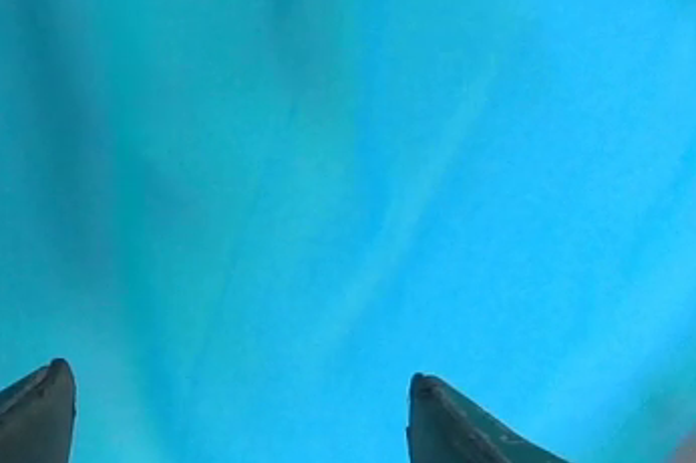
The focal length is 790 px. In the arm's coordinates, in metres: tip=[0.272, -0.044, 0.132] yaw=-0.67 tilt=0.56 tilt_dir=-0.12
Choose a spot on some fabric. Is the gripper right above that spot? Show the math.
Fabric: at (254, 113)
Where the gripper would land: (65, 147)
Offset right in the image ≈ 0.063 m
Offset up in the image ≈ 0.000 m
Image right, in the arm's axes = (cos(yaw), sin(yaw)) = (cos(-0.67), sin(-0.67)) = (0.784, -0.621)
Image up, in the arm's axes = (-sin(yaw), cos(yaw)) = (0.621, 0.784)
Move = offset right * image right + offset up * image up = 0.063 * (0.784, -0.621) + 0.000 * (0.621, 0.784) = (0.049, -0.039) m
Goal = tip + move = (0.272, -0.044) + (0.049, -0.039) = (0.321, -0.083) m
Length of the move = sqrt(0.049^2 + (-0.039)^2) = 0.063 m
Lined up (within 0.02 m)? 0.063 >= 0.02, so no
